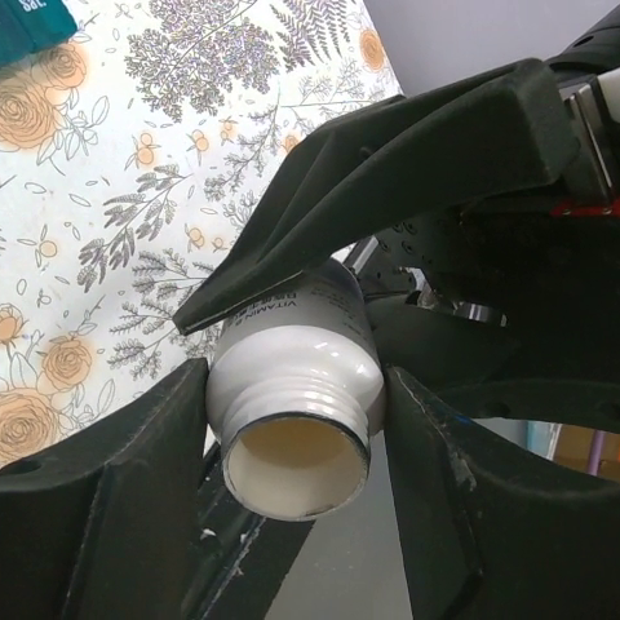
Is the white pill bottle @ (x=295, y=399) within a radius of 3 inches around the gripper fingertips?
Yes
